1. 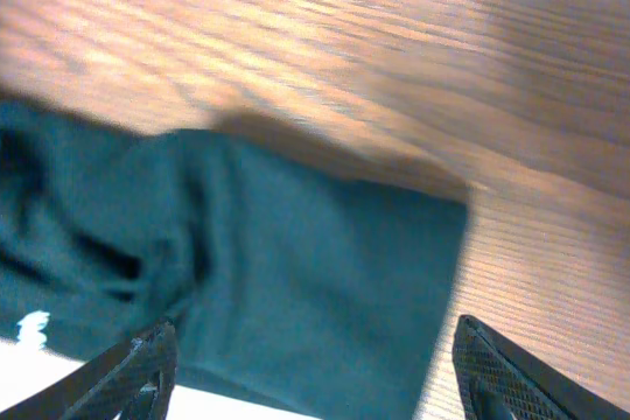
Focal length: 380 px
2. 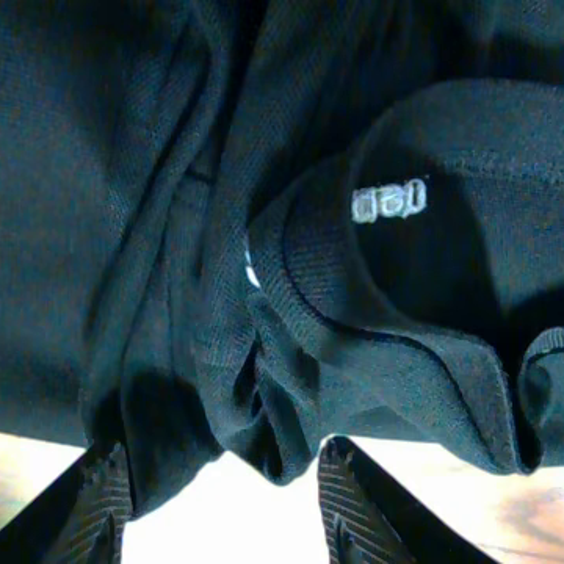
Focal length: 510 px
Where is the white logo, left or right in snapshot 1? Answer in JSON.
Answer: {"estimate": "left"}
